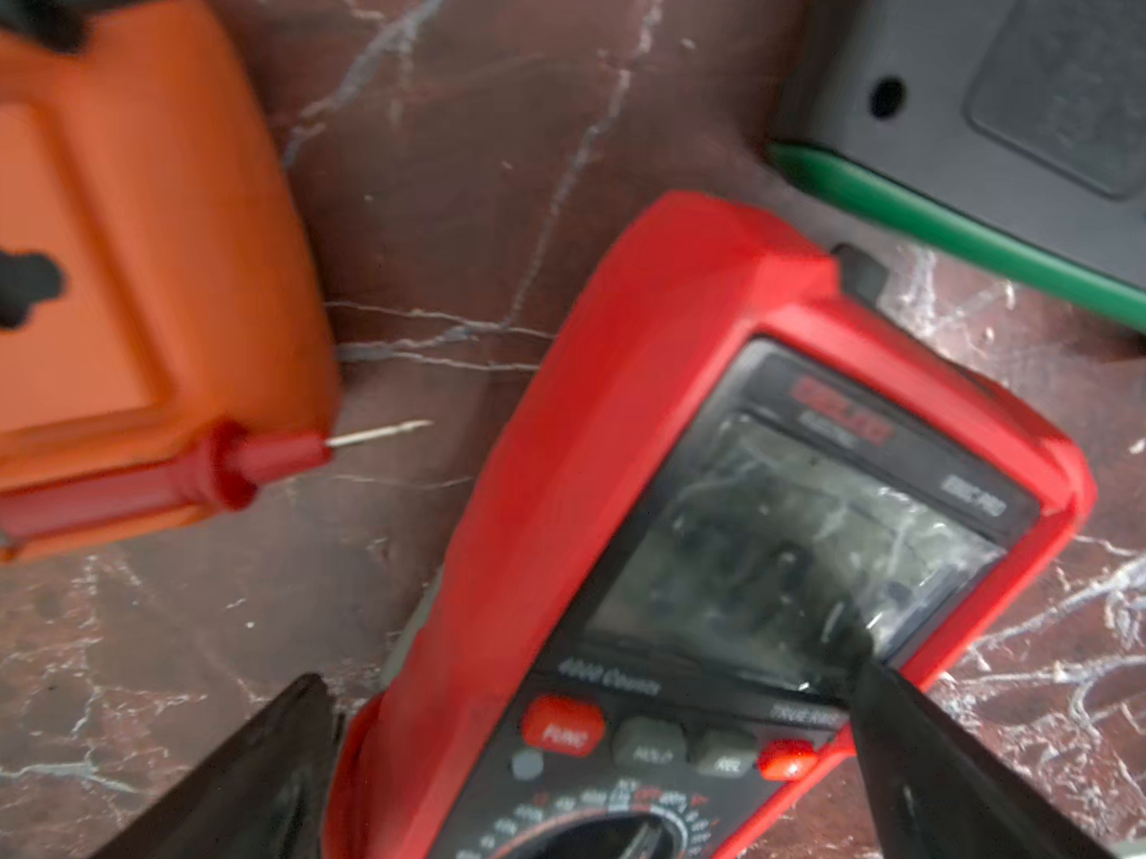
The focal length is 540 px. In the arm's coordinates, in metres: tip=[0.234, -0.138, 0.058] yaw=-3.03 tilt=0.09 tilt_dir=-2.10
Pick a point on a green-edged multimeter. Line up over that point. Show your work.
Green-edged multimeter: at (1081, 114)
Spot straight below the gripper: (597, 693)
Offset right in the picture ≈ 0.072 m
Offset up in the picture ≈ 0.087 m
Picture right, in the arm's axes = (cos(yaw), sin(yaw)) = (cos(-3.03), sin(-3.03)) = (-0.994, -0.111)
Picture up, in the arm's axes = (-sin(yaw), cos(yaw)) = (0.111, -0.994)
Move = offset right * picture right + offset up * picture up = 0.072 * (-0.994, -0.111) + 0.087 * (0.111, -0.994) = (-0.062, -0.094) m
New position = tip + move = (0.234, -0.138) + (-0.062, -0.094) = (0.172, -0.232) m
Distance to move = sqrt((-0.062)^2 + (-0.094)^2) = 0.113 m
Already lined up (within 0.02 m)? 0.113 >= 0.02, so no
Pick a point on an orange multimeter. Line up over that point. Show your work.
Orange multimeter: at (31, 257)
Spot straight below the gripper: (597, 693)
Offset right in the picture ≈ -0.076 m
Offset up in the picture ≈ 0.071 m
Picture right, in the arm's axes = (cos(yaw), sin(yaw)) = (cos(-3.03), sin(-3.03)) = (-0.994, -0.111)
Picture up, in the arm's axes = (-sin(yaw), cos(yaw)) = (0.111, -0.994)
Move = offset right * picture right + offset up * picture up = -0.076 * (-0.994, -0.111) + 0.071 * (0.111, -0.994) = (0.083, -0.062) m
New position = tip + move = (0.234, -0.138) + (0.083, -0.062) = (0.317, -0.200) m
Distance to move = sqrt(0.083^2 + (-0.062)^2) = 0.104 m
Already lined up (within 0.02 m)? 0.104 >= 0.02, so no
